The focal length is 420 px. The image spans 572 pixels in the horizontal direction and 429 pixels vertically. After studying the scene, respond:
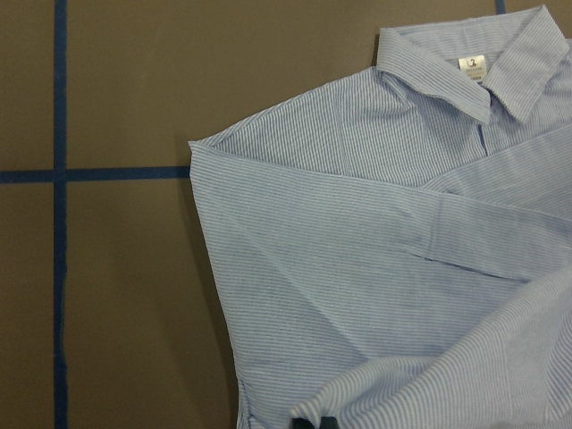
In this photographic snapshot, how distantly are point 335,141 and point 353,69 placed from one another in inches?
2.79

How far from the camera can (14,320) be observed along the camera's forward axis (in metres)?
0.31

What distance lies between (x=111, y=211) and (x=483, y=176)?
0.32m

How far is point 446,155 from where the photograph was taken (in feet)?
1.21

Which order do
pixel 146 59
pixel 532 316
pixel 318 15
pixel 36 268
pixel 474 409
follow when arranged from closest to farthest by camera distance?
pixel 474 409, pixel 532 316, pixel 36 268, pixel 146 59, pixel 318 15

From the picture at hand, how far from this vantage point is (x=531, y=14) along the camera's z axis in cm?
39.7

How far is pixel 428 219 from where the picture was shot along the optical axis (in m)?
0.36

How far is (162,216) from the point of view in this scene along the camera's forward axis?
33.5cm

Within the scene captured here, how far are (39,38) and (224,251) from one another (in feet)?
0.75

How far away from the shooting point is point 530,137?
383mm

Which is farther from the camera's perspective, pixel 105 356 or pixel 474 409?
pixel 105 356

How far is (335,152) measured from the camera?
0.35 m

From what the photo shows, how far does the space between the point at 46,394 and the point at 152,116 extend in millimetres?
229

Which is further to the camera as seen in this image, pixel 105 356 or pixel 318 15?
pixel 318 15

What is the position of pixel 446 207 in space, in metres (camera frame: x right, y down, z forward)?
(0.141, -0.008, 0.366)

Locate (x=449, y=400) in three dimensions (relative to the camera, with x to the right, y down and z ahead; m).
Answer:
(0.087, 0.099, 0.222)

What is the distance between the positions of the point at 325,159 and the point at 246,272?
11.7 centimetres

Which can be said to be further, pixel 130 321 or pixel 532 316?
pixel 130 321

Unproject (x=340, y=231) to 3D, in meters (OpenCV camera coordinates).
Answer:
(0.045, 0.013, 0.352)

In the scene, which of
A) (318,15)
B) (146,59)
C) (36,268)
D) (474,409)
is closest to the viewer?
(474,409)

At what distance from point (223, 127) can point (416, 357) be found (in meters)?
0.23

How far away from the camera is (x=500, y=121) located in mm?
380

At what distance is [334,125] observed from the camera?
0.35 meters
